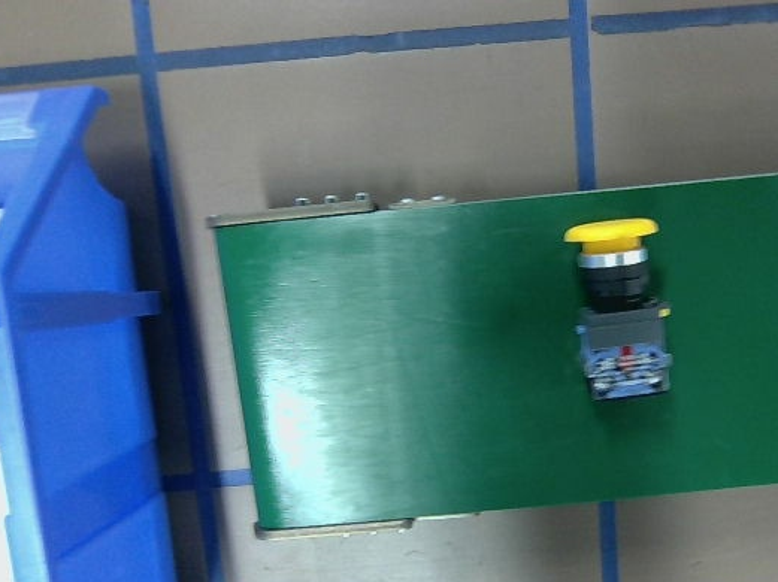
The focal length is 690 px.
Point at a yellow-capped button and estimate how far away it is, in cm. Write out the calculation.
Pixel: (617, 235)
Endpoints: (566, 240), (656, 232)
Size in pixels = √((656 - 566)² + (240 - 232)²) = 90 px
Real size ≈ 4.1 cm
Distance = focal length × real size / size in pixels = 690 × 4.1 / 90 = 31.4 cm
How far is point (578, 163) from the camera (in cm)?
38.9
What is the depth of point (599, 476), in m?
0.343
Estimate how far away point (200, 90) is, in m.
0.386
